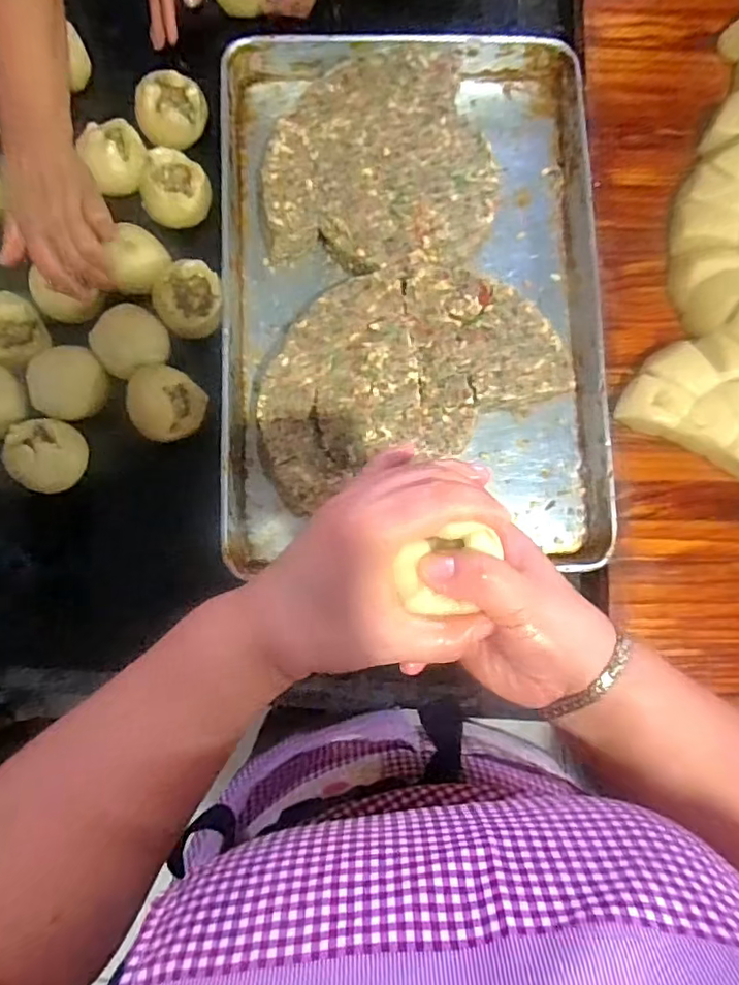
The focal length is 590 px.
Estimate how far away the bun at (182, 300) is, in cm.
63.5
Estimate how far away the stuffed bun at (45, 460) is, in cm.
60.7
